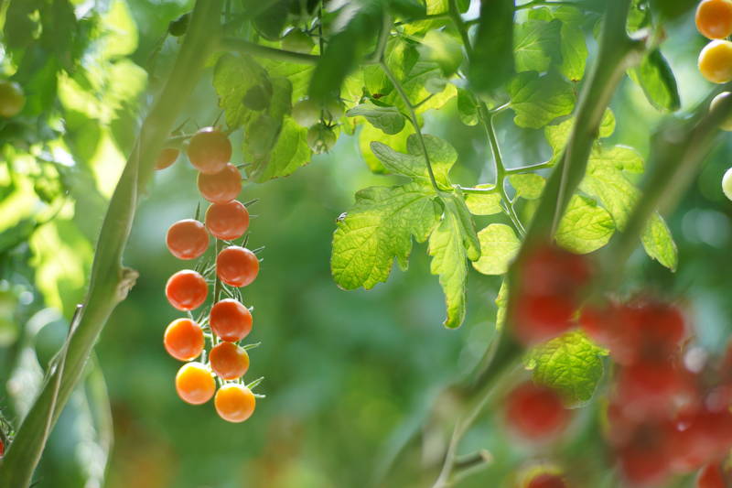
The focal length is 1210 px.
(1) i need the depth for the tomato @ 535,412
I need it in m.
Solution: 0.466
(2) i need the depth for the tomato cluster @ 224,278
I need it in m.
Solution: 0.744
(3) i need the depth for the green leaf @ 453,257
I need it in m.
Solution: 0.681
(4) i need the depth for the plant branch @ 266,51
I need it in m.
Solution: 0.610
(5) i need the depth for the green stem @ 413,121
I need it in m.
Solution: 0.673
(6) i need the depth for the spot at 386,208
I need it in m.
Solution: 0.695
